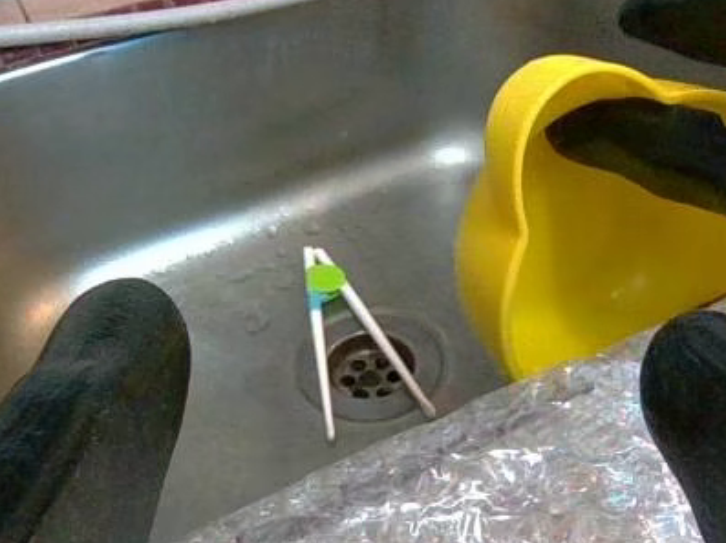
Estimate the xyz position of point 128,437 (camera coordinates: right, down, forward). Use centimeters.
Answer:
(-2.5, 1.8, 7.9)

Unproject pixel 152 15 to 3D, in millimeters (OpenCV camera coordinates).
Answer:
(-110, -134, 389)

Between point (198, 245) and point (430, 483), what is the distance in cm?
34.7

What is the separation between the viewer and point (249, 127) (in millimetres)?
444

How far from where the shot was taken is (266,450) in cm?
36.5

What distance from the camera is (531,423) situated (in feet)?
0.459

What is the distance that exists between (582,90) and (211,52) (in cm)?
25.8

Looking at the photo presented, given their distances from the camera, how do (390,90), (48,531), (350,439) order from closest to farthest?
(48,531)
(350,439)
(390,90)

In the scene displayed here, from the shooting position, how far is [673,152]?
7.93 inches

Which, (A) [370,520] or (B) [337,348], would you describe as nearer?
(A) [370,520]

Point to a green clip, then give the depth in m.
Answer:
(326, 280), 0.444 m

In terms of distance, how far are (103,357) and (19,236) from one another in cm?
34.3

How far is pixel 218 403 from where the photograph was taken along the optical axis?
385mm

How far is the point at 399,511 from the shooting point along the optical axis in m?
0.130

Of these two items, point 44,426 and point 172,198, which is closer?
point 44,426

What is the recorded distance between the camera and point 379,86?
47.4cm

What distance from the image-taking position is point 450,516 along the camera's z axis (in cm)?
12.9
